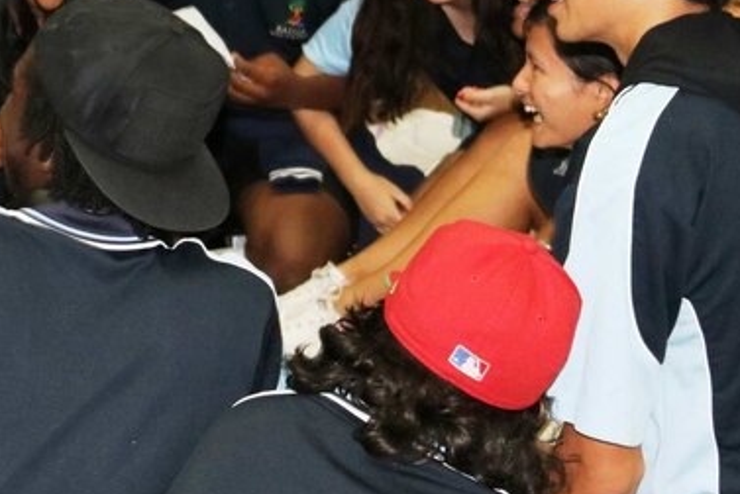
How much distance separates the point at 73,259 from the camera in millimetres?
1992

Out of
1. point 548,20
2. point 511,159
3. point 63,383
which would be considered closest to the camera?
point 63,383

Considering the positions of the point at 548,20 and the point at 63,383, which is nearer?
the point at 63,383

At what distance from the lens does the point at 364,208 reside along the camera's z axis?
400 cm

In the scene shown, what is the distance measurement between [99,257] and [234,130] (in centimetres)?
217

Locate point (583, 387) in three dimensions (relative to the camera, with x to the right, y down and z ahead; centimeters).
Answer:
(21, 14, 211)

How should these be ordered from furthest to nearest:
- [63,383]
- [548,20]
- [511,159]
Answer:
[511,159] > [548,20] > [63,383]

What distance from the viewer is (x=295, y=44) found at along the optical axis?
165 inches

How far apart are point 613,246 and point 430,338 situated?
0.33m

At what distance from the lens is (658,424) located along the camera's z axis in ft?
7.08

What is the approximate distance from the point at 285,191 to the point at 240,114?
235 mm

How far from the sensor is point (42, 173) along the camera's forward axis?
2094 millimetres

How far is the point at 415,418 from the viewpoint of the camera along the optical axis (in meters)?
1.78

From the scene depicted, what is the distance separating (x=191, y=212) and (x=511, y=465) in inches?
17.0

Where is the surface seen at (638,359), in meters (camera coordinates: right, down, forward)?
(0.26, 0.11, 2.09)

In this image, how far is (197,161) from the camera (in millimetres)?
2139

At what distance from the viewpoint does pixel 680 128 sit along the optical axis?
205 centimetres

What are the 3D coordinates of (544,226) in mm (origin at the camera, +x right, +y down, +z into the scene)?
(280, -33, 3433)

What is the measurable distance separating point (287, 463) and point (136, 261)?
327 millimetres

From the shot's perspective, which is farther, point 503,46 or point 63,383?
point 503,46

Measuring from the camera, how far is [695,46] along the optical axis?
2.10 m

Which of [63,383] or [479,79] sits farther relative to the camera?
[479,79]

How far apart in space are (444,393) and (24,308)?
16.6 inches
